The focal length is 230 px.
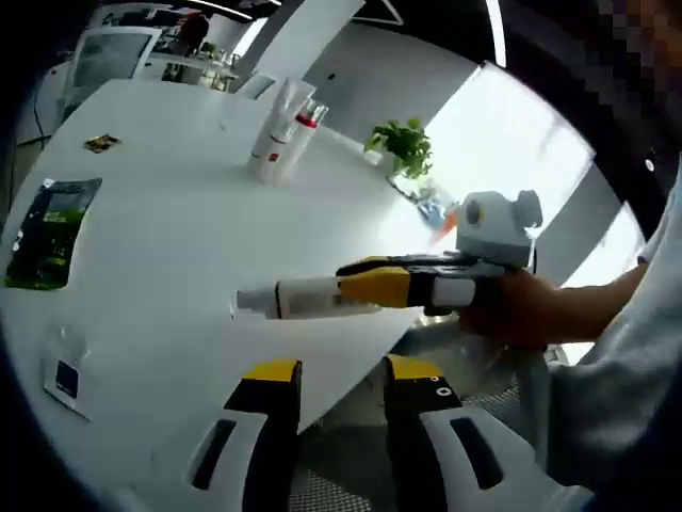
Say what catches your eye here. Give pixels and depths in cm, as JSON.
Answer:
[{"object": "table", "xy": [160, 245], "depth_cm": 16.5}, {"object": "white bottle", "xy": [309, 298], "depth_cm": 15.8}]

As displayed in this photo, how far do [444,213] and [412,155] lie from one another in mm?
344

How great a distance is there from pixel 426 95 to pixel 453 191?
1.22 metres

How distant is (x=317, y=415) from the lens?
0.503 feet

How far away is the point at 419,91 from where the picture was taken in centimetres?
206.7

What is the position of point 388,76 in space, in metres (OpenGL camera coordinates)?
(0.538, 2.249, -2.135)

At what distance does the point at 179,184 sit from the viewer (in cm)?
23.2

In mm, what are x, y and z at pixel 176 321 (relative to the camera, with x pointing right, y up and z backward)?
(-133, -52, -137)

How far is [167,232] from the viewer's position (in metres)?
0.18

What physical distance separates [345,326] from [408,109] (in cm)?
277.3

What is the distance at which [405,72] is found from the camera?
2.04m

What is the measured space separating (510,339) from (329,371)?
18.0cm

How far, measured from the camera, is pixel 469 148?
2.03 m

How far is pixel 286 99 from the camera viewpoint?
0.28 metres

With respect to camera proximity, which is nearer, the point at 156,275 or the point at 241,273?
the point at 156,275

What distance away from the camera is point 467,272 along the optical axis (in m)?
0.15

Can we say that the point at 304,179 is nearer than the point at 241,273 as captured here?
No

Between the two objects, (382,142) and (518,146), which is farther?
(518,146)
